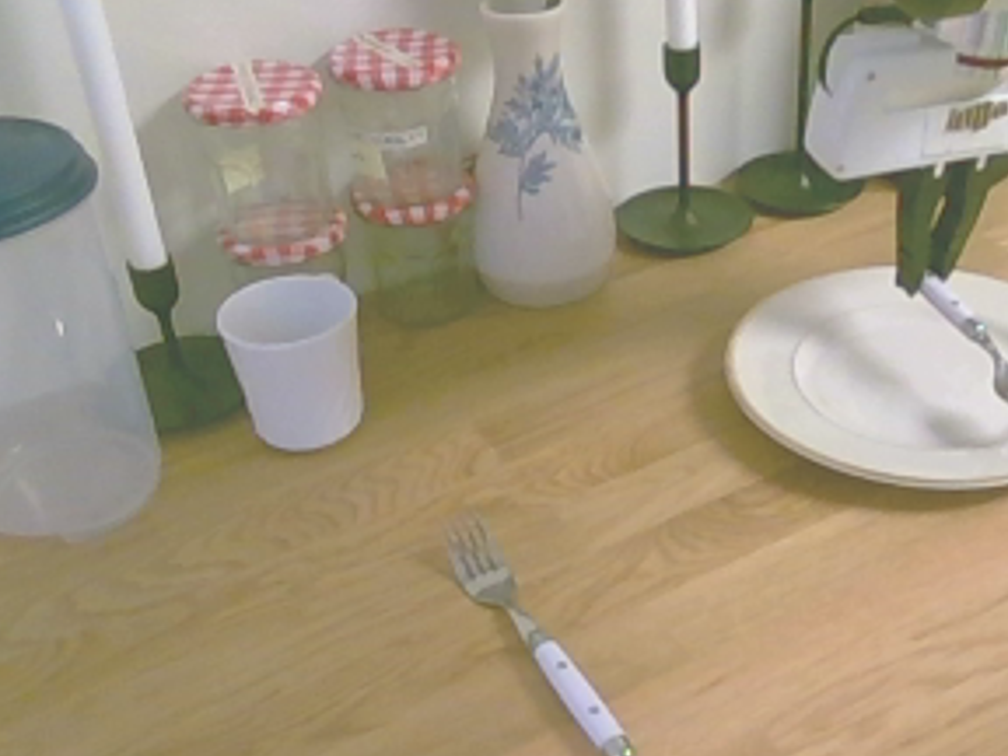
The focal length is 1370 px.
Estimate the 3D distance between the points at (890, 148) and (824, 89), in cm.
5.4
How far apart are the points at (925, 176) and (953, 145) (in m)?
0.03
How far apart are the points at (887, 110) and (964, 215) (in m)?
0.11
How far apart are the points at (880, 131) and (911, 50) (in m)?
0.05
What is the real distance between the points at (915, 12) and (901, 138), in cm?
15.0
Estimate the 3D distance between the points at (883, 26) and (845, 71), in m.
0.04
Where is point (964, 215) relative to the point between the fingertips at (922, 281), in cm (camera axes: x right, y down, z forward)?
2.0, -3.8, -3.6
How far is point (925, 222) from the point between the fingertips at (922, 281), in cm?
5.6
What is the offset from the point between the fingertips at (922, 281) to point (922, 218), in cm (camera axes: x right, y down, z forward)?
-0.9, -3.3, -4.9
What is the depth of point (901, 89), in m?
0.78
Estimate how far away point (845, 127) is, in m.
0.78
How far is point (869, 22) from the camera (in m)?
0.76
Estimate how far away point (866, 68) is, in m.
0.76
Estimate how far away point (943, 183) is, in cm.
84.1
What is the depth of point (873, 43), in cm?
76.3
